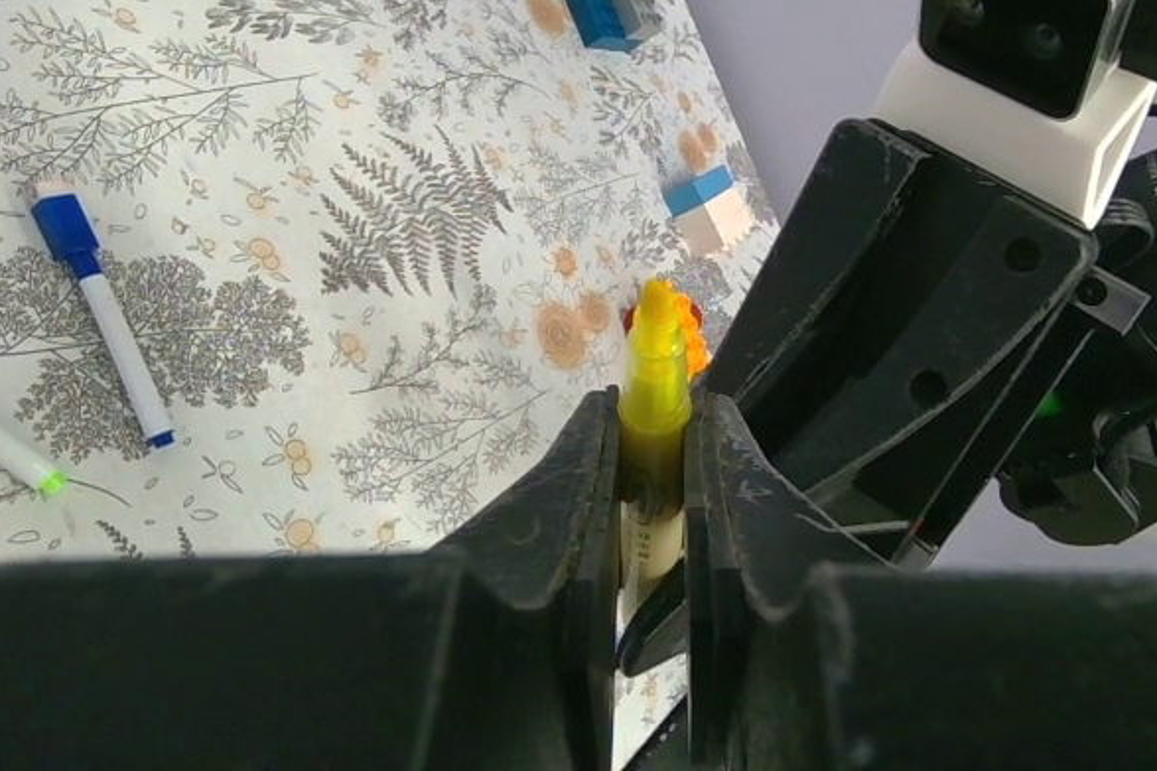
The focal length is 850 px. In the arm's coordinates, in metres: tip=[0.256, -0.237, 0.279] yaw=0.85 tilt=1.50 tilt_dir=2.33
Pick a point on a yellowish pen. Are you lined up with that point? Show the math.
Yellowish pen: at (657, 371)
Going straight down, the gripper lands at: (70, 630)
Error right in the picture ≈ -0.025 m, after correcting for the viewing angle (in raw pixels, the point is right of the landing spot)
Error up in the picture ≈ -0.010 m, after correcting for the viewing angle (in raw pixels, the point is above the landing spot)
Picture right, in the arm's axes = (cos(yaw), sin(yaw)) = (cos(0.85), sin(0.85)) = (0.660, 0.751)
Picture up, in the arm's axes = (-sin(yaw), cos(yaw)) = (-0.751, 0.660)
Move = error right * picture right + error up * picture up = -0.025 * (0.660, 0.751) + (-0.010) * (-0.751, 0.660) = (-0.009, -0.025) m
Goal = tip + move = (0.256, -0.237) + (-0.009, -0.025) = (0.247, -0.262) m
Length of the move = sqrt((-0.009)^2 + (-0.025)^2) = 0.027 m
Lined up (within 0.02 m)? 0.027 >= 0.02, so no
